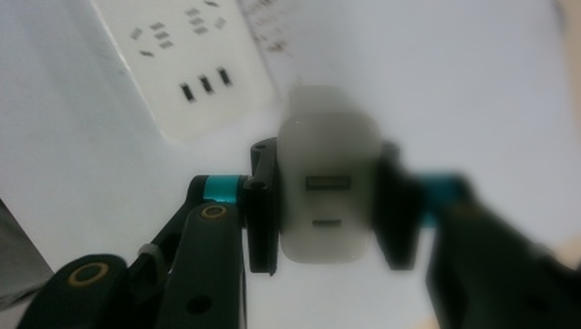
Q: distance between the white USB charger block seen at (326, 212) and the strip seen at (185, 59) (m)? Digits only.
0.164

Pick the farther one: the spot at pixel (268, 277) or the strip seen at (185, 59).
spot at pixel (268, 277)

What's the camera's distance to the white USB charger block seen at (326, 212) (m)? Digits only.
0.100

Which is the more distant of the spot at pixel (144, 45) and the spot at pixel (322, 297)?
spot at pixel (322, 297)

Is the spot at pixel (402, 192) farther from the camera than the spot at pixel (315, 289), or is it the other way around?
spot at pixel (315, 289)

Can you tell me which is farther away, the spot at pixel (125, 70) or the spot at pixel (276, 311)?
spot at pixel (276, 311)

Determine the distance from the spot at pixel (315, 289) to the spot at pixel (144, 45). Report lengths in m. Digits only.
0.248

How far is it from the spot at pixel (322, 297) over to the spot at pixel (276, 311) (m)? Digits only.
0.046

